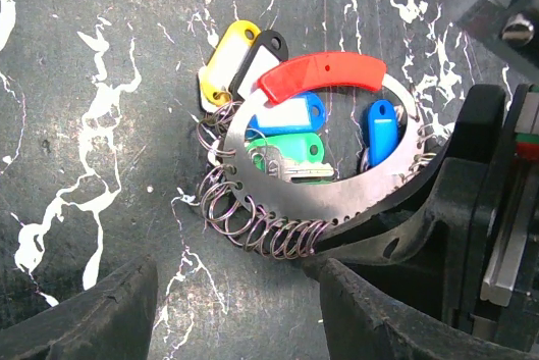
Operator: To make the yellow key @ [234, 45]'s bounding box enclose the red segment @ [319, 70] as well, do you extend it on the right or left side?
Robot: right
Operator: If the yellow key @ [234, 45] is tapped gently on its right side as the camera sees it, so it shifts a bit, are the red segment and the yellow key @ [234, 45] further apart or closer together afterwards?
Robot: further apart
